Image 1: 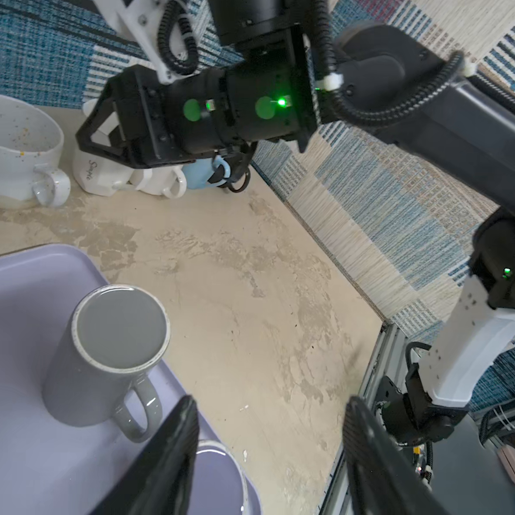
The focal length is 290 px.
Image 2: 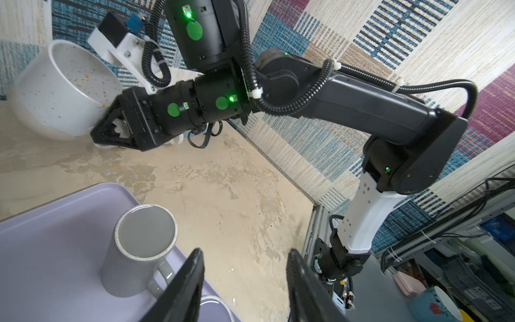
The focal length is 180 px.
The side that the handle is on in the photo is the left.
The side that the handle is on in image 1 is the left.
